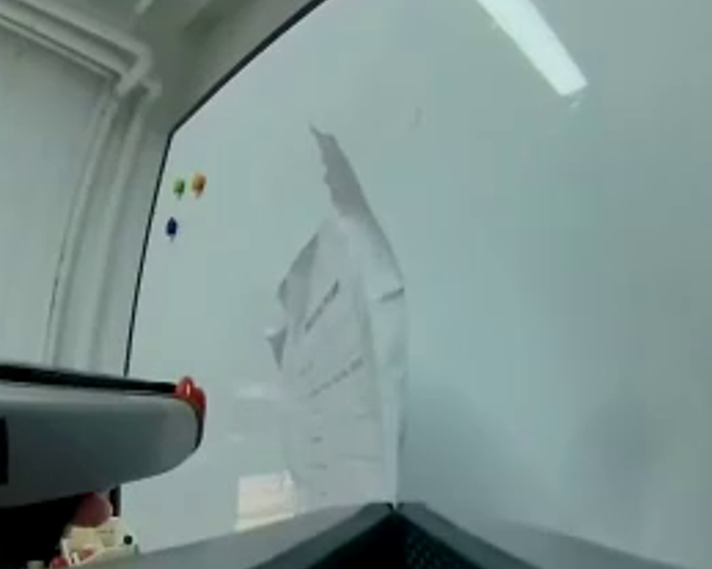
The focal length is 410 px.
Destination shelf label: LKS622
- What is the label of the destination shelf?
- The destination shelf label is LKS622.
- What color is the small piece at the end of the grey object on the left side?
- The small piece at its end is red.
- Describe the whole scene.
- A crumpled sheet with some printing on it is in front of a large, shiny white board with a dark edge. Small colorful round pieces are on the board at the upper left, and a ceiling light reflects in its surface. A grey object reaches in from the left, and pale pipes run along the wall behind.
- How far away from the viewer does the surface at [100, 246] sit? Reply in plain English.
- The distance from the camera to the surface at [100, 246] is 2150 mm.
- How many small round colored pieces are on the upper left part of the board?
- Three pieces
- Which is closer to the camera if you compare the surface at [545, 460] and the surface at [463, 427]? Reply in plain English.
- Between the surface at [463, 427] and the surface at [545, 460], the nearer to the camera turns out to be the surface at [545, 460].
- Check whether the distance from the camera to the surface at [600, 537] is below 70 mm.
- Nope
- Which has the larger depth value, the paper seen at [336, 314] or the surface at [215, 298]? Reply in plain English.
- Between the surface at [215, 298] and the paper seen at [336, 314], the one that lies farther from the camera is the surface at [215, 298].
